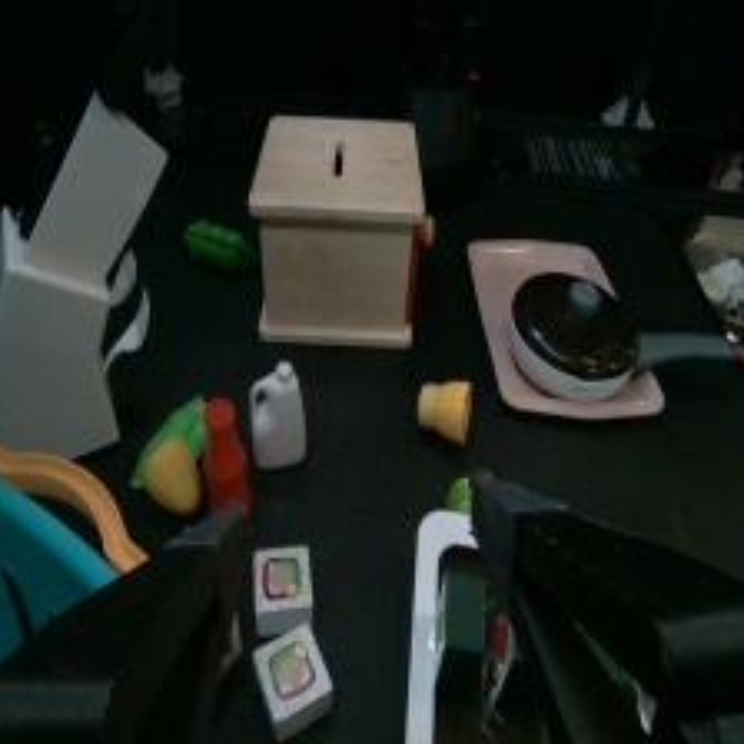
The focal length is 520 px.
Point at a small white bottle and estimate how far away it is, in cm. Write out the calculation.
Pixel: (274, 416)
Edges: (250, 416), (303, 416)
Size in the image = 303 - 250 = 53 px
True size ~ 3.9 cm
Depth = focal length * true size / size in the image = 520 * 3.9 / 53 = 38.3 cm
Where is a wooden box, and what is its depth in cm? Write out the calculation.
Pixel: (340, 230)
Edges: (262, 228), (414, 235)
Size in the image = sqrt((414 - 262)**2 + (235 - 228)**2) = 152 px
True size ~ 12.8 cm
Depth = focal length * true size / size in the image = 520 * 12.8 / 152 = 43.8 cm
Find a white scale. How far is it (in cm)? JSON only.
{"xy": [473, 682], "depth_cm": 26.9}
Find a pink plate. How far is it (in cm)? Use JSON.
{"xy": [496, 290], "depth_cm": 55.2}
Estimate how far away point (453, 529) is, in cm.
33.8
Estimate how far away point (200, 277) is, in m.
0.55
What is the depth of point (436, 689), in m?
0.28
